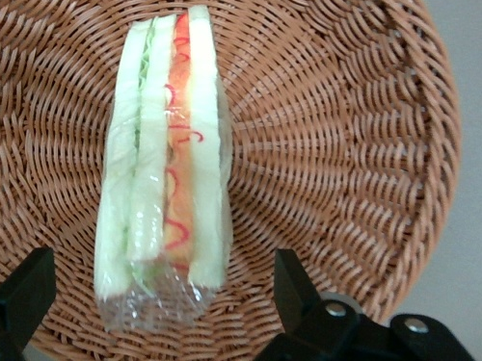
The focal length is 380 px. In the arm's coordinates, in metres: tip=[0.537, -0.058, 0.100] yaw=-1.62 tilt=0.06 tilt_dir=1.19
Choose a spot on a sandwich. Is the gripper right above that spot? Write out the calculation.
Sandwich: at (164, 179)
Going straight down, the gripper lands at: (167, 254)
Gap right in the picture ≈ 0.001 m
Gap up in the picture ≈ 0.037 m
Picture right, in the arm's axes = (cos(yaw), sin(yaw)) = (cos(-1.62), sin(-1.62)) = (-0.049, -0.999)
Picture up, in the arm's axes = (-sin(yaw), cos(yaw)) = (0.999, -0.049)
Move = gap right × picture right + gap up × picture up = 0.001 × (-0.049, -0.999) + 0.037 × (0.999, -0.049) = (0.037, -0.003) m
New position = tip + move = (0.537, -0.058) + (0.037, -0.003) = (0.574, -0.061) m
Length of the move = √(0.037² + (-0.003)²) = 0.037 m
Lined up (within 0.02 m)? 0.037 ≥ 0.02, so no
